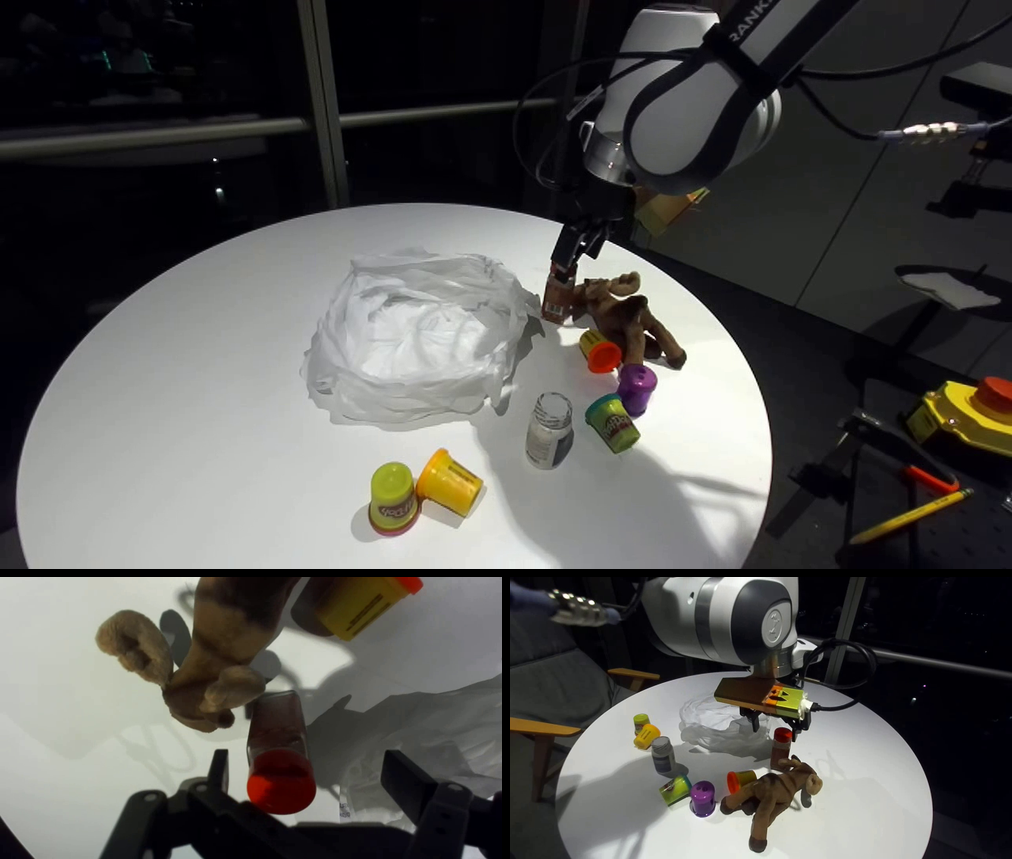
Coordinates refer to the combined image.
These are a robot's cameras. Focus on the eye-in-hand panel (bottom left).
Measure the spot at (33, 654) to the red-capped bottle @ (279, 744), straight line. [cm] 26.0cm
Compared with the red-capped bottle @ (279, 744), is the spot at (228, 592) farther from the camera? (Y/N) N
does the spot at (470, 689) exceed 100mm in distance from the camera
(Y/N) Y
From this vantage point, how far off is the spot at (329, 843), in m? 0.088m
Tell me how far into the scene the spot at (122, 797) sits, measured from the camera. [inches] 14.0in
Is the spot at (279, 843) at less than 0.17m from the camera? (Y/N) Y
